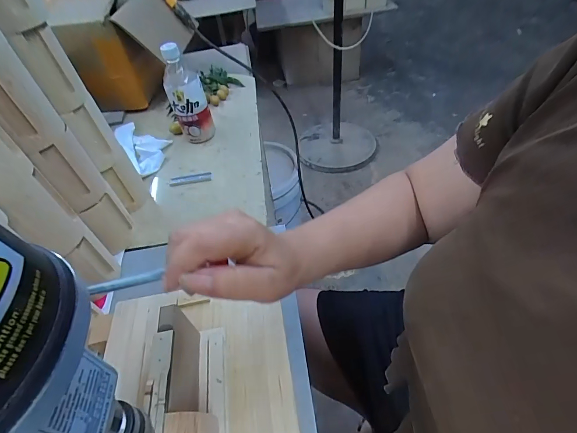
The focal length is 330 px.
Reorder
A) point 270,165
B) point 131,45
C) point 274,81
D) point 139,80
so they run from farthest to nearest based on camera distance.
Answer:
point 274,81 > point 270,165 > point 139,80 > point 131,45

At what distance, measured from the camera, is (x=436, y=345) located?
21.8 cm

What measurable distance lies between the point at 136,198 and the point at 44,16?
49.7cm

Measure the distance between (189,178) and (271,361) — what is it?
381 mm

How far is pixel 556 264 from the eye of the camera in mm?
163

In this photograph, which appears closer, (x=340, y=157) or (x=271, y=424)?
(x=271, y=424)

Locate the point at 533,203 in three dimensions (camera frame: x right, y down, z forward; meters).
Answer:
(0.139, -0.007, 0.187)

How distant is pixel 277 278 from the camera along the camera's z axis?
8.65 inches

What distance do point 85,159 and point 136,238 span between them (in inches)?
5.43

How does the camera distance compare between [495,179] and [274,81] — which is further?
[274,81]

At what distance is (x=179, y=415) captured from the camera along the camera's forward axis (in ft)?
0.846

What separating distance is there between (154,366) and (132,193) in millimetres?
359

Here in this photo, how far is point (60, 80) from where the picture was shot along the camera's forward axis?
41.9 cm

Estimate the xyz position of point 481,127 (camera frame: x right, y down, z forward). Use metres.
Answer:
(0.150, -0.069, 0.257)

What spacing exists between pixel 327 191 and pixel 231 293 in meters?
1.338

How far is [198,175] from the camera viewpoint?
0.620m

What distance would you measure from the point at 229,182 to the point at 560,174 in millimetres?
510

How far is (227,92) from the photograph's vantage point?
2.584 ft

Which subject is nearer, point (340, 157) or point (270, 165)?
point (270, 165)

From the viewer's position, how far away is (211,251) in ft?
0.641

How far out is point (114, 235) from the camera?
1.641 feet

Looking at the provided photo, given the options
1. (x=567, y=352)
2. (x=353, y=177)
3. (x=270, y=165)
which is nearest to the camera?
(x=567, y=352)

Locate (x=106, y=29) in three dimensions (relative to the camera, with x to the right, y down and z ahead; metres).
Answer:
(-0.361, -0.370, 0.655)
